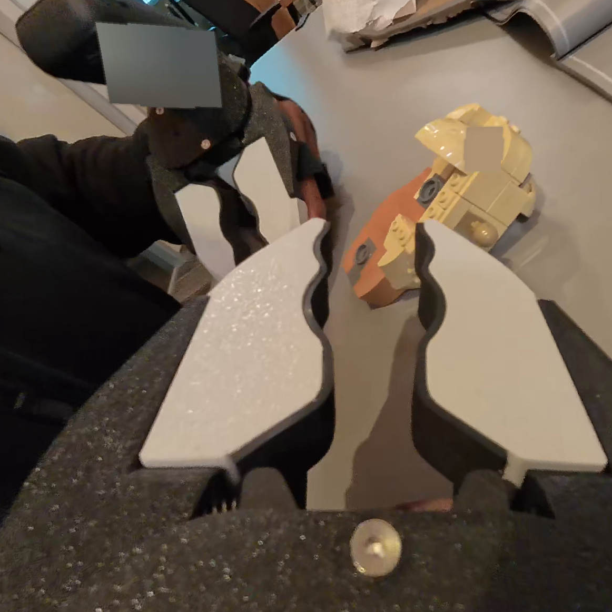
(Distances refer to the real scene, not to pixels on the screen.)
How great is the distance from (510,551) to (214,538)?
35 mm

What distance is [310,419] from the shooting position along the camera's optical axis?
7.3 centimetres

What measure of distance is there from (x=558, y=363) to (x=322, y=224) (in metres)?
0.070

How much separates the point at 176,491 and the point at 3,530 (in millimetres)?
21

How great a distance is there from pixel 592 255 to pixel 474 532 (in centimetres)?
14.7

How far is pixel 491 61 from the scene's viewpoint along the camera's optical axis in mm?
268

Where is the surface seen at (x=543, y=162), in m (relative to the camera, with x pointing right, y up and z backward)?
(0.122, 0.074, -0.193)

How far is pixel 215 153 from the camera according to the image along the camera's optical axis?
0.832 ft

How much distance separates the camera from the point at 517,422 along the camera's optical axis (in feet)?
0.218

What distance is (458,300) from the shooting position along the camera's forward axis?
0.090 metres

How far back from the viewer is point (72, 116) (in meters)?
2.921

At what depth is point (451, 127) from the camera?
0.510 ft

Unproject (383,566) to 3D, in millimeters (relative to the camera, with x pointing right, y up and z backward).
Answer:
(10, -32, -56)

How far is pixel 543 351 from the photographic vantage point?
0.077m

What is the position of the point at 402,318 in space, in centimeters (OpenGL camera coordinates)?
(5.0, -0.5, -20.9)

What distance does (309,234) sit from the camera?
116mm
